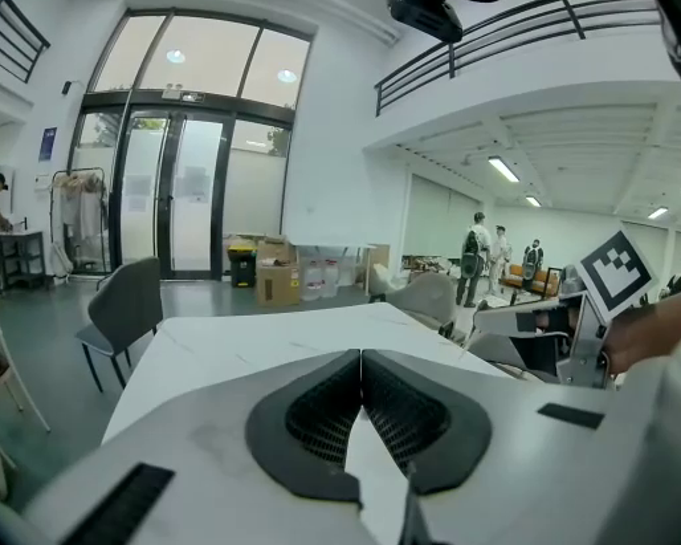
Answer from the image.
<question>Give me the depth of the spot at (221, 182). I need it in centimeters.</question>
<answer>236.4 centimeters.</answer>
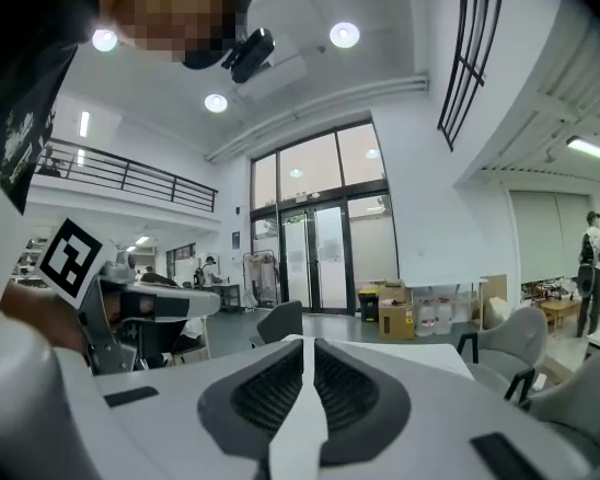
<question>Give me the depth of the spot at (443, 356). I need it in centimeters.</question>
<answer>34.0 centimeters.</answer>
